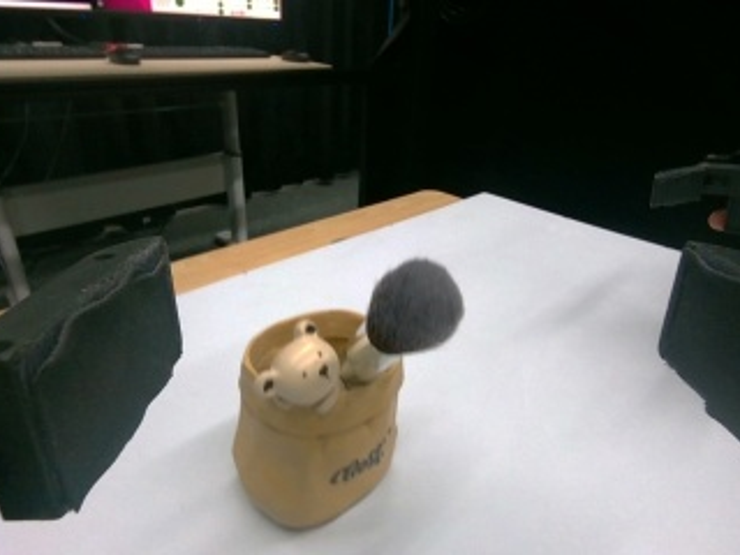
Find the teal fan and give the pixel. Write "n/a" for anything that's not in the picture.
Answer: n/a
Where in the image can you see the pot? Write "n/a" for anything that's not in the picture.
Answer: [313, 447]
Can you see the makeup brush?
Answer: yes
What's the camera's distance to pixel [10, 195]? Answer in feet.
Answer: 5
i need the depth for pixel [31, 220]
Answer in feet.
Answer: 5
